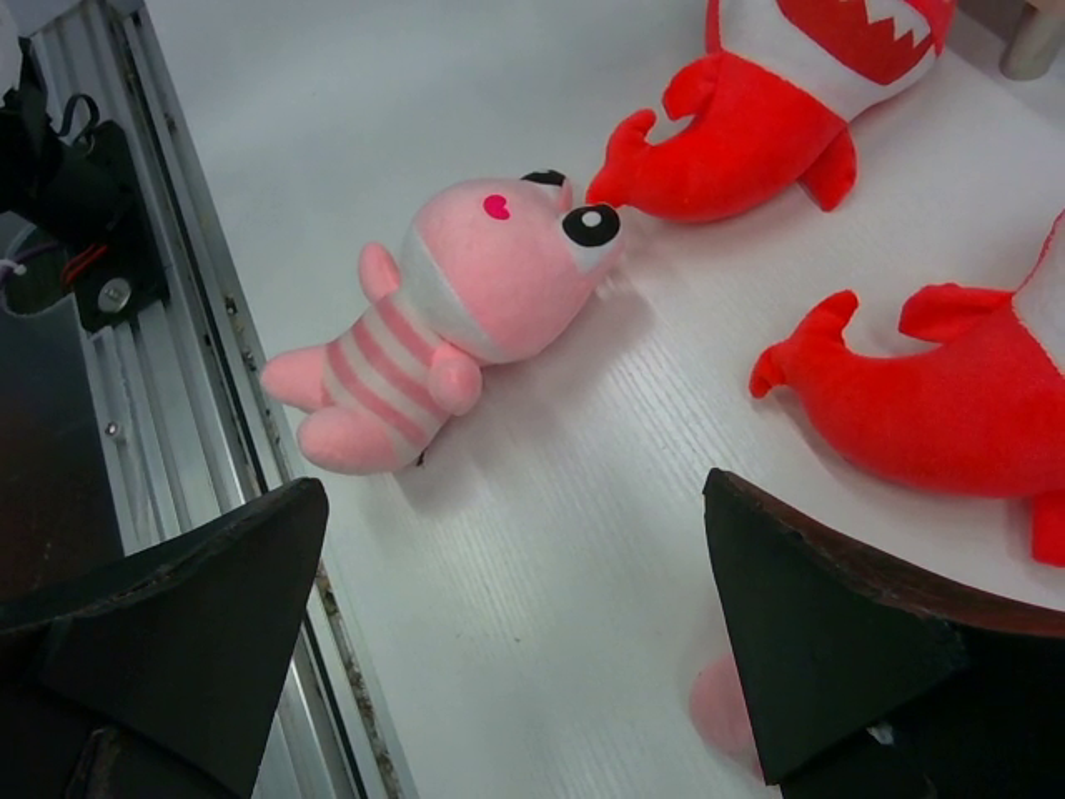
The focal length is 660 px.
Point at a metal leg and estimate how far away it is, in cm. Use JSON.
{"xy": [1034, 49], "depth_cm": 33.6}
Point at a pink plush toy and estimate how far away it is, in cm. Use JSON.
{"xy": [501, 262], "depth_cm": 30.5}
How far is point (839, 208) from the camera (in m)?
0.357
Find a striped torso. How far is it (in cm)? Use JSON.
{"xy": [378, 365], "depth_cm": 32.9}
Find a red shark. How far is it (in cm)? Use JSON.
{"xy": [962, 416], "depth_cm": 25.7}
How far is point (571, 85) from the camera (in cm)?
43.6
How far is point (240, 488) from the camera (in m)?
0.405
